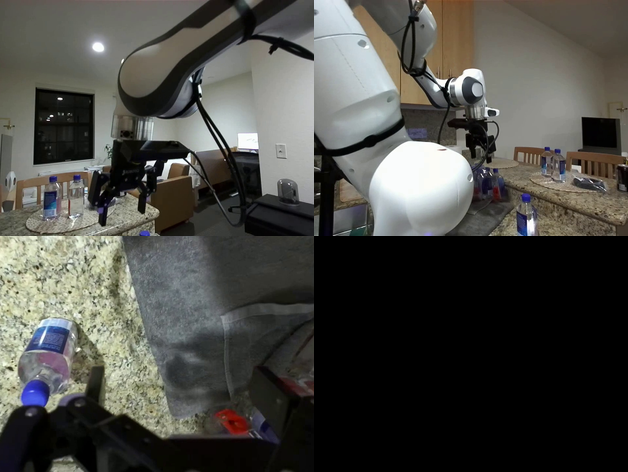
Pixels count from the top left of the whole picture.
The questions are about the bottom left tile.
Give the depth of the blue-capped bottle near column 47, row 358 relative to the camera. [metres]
~0.327 m
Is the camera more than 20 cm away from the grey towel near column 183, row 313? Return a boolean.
true
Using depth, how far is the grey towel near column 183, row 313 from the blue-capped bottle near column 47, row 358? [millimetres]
~244 mm
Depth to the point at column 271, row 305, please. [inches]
~19.0 in
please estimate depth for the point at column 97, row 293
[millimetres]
~431 mm
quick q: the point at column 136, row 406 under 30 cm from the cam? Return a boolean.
false
